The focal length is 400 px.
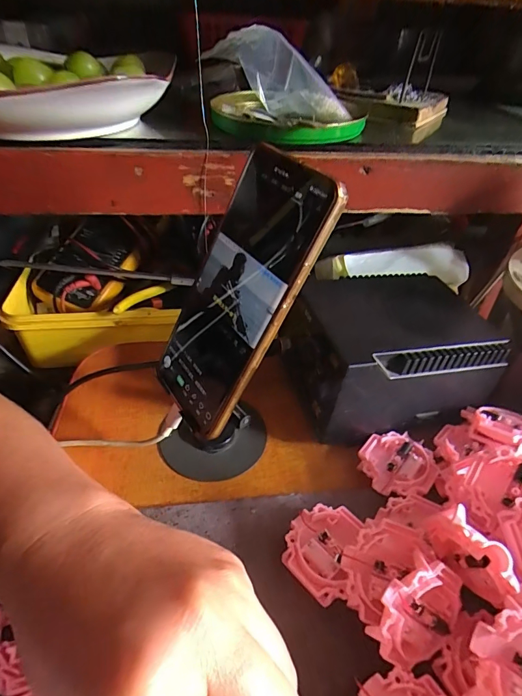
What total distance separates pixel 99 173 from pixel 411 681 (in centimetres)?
36.0

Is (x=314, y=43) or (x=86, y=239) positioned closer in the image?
(x=86, y=239)

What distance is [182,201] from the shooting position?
31.7 centimetres

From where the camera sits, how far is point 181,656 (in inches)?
4.78

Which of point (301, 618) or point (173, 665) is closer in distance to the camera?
point (173, 665)

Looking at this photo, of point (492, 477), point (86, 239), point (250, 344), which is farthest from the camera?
point (86, 239)

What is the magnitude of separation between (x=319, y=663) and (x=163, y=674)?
13.3 centimetres

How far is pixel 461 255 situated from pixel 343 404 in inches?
9.58

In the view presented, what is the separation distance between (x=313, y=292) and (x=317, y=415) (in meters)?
0.10

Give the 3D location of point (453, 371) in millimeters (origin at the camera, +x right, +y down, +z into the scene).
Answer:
(138, 17, 290)

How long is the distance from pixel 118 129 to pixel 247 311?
0.19 m

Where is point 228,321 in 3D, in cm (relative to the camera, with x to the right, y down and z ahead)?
(-1.9, -1.6, 23.8)

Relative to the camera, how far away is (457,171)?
0.34m

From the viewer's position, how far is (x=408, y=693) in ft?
0.64

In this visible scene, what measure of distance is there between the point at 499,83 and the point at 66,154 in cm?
60.4

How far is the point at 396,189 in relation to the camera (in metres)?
0.34

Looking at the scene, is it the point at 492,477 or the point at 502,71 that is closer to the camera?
the point at 492,477

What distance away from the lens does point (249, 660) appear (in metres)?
0.13

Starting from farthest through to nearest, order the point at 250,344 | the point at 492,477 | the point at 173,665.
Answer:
the point at 492,477, the point at 250,344, the point at 173,665

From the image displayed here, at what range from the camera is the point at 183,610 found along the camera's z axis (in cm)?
13.0

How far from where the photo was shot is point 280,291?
0.695 feet

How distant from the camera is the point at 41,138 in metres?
0.28

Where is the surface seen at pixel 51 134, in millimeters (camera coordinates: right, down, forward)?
(-143, -146, 275)
